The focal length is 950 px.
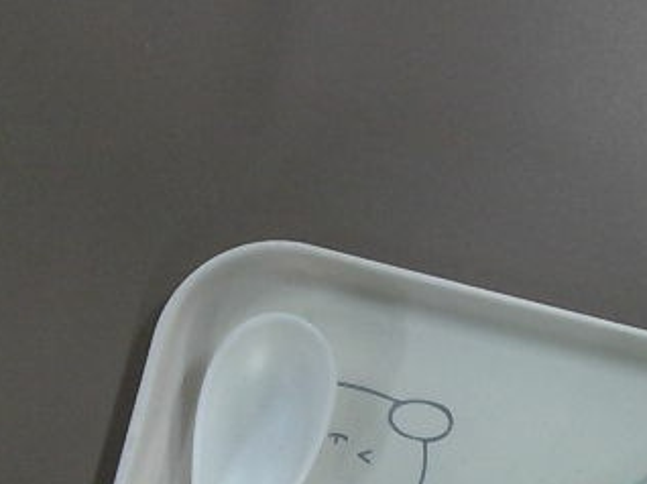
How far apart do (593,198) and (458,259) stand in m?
0.048

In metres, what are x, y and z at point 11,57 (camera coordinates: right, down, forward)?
(-0.088, -0.052, 0.285)

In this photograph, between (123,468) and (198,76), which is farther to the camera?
(198,76)

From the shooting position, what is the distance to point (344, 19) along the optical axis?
293mm

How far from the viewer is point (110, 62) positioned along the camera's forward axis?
28.7 cm

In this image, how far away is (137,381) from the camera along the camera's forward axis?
10.89 inches

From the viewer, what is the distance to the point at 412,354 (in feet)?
0.916

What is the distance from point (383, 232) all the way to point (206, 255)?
52mm

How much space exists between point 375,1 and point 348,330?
10.1cm

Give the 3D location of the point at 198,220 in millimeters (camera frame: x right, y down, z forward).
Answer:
(-36, -6, 283)

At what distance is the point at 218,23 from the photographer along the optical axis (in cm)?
29.0

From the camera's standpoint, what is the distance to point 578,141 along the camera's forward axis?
29.3cm

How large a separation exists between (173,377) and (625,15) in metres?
0.180

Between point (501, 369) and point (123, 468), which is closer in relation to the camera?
point (123, 468)

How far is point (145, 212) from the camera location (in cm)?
28.2

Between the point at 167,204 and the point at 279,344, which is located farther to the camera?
the point at 167,204

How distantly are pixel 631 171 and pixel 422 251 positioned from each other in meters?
0.073

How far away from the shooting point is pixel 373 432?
0.276m

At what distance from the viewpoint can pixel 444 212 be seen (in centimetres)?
28.8

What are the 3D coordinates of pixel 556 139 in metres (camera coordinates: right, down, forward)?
(0.073, -0.032, 0.293)

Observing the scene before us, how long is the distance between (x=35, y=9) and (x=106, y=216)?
2.47 inches
